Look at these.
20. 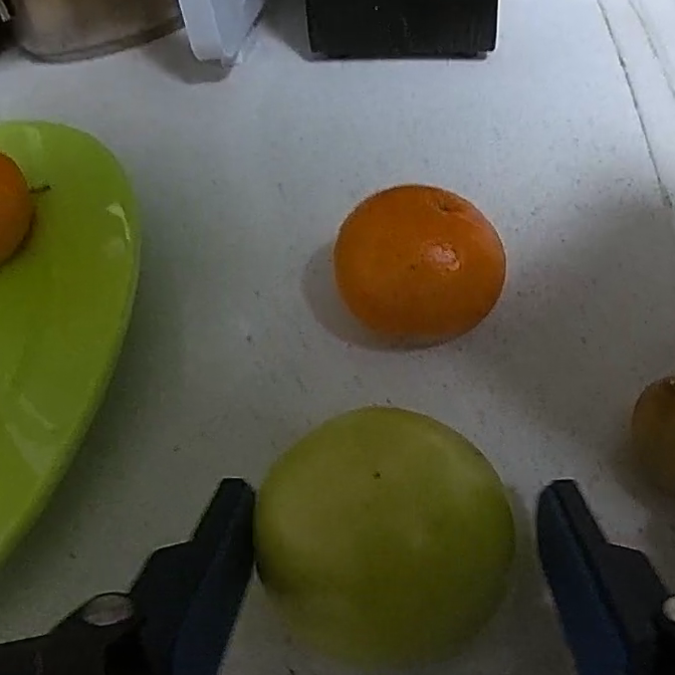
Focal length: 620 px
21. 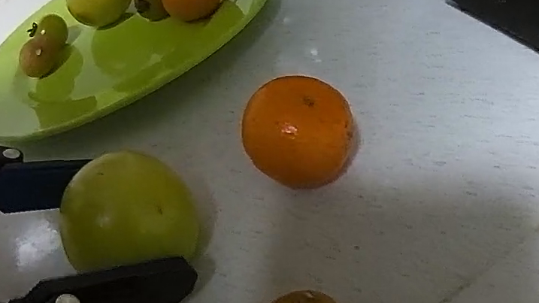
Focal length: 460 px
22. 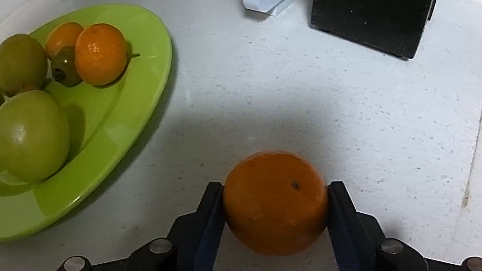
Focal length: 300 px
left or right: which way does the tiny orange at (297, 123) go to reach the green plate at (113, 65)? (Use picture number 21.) left
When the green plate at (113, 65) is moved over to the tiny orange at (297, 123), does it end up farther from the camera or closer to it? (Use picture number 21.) closer
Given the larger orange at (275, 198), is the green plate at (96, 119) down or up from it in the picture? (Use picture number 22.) up
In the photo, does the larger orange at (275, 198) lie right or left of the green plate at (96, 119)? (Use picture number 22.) right
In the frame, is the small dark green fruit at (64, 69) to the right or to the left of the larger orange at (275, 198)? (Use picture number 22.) left
